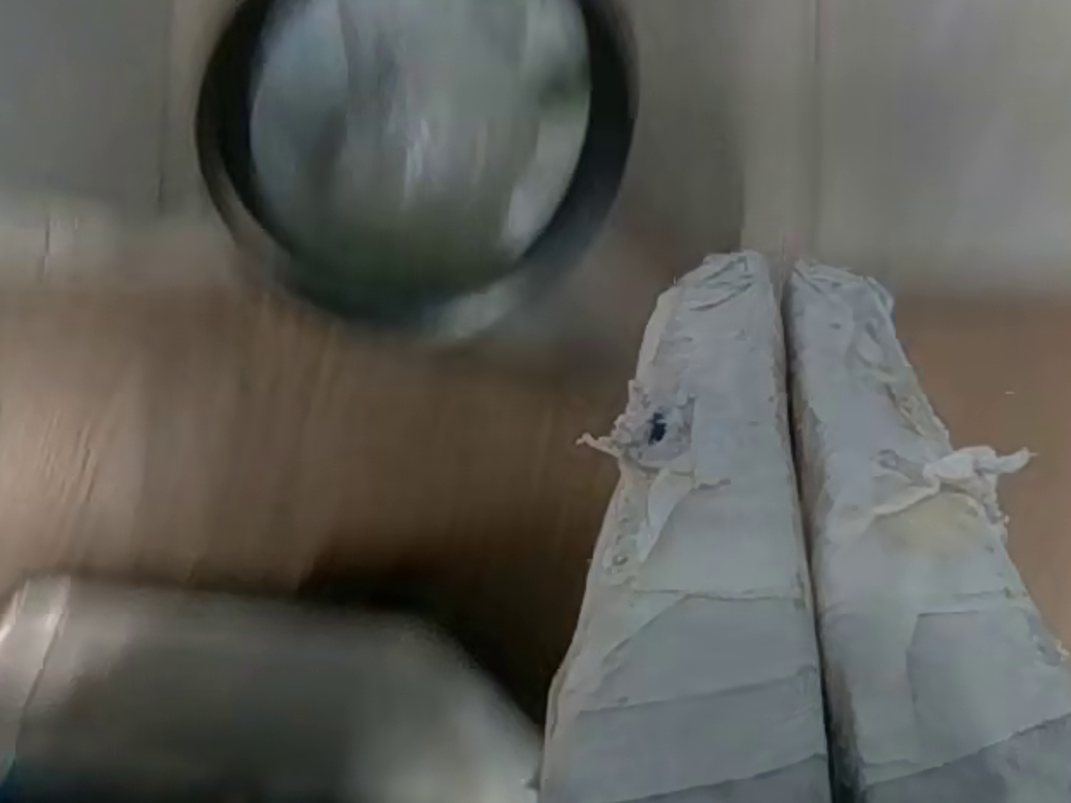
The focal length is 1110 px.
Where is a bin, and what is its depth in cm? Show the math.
Location: (605, 136)
Opposite edges: (223, 19), (620, 189)
Size in pixels = sqrt((620 - 223)^2 + (189 - 19)^2) = 432 px
Real size ≈ 20.8 cm
Depth = focal length * real size / size in pixels = 1110 * 20.8 / 432 = 53.4 cm
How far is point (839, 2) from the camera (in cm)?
82.2
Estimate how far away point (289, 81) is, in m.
0.540
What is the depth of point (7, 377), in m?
0.907
